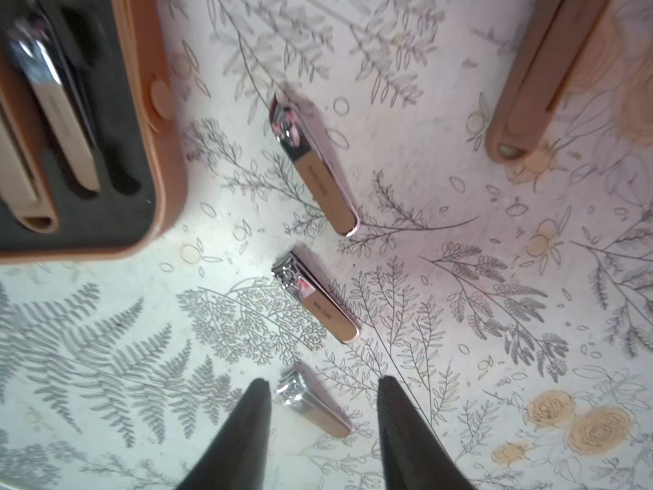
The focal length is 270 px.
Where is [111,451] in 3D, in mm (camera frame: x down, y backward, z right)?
(120, -171, -135)

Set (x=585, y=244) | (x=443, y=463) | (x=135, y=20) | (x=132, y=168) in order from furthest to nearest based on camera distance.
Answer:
(x=585, y=244) > (x=132, y=168) > (x=135, y=20) > (x=443, y=463)

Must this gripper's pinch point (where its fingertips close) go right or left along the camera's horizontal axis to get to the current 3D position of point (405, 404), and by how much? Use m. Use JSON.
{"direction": "right", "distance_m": 0.024}

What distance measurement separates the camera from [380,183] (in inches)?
4.77

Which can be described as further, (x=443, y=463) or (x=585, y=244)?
(x=585, y=244)

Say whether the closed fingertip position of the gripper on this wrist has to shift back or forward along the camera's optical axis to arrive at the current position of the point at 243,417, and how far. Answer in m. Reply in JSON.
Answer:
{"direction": "back", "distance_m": 0.020}

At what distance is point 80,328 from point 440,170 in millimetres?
192

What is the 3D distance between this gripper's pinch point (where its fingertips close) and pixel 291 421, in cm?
8.9

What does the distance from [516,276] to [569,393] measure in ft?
0.292

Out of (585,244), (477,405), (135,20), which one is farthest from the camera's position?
(477,405)

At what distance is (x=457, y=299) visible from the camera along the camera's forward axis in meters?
0.143

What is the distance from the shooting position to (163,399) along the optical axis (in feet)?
0.519

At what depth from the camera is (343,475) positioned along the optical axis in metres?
0.186

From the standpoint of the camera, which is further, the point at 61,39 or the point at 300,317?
the point at 300,317

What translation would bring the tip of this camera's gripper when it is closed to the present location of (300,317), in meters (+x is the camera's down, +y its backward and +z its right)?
(-0.015, -0.047, -0.012)

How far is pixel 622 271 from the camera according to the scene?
0.140 m

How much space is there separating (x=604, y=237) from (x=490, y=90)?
90 millimetres

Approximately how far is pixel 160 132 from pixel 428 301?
0.136 metres

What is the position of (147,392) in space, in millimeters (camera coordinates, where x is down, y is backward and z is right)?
(78, -156, -102)

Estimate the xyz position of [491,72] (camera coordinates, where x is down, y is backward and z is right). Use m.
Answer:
(-0.064, -0.108, 0.065)

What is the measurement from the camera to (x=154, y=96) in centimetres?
9.1

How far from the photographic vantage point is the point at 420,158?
11.8cm

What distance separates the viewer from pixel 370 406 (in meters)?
0.166

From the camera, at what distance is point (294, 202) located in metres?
0.123

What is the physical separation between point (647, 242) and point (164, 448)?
285mm

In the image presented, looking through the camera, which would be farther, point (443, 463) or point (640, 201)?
point (640, 201)

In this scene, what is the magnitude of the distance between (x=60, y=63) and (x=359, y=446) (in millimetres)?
226
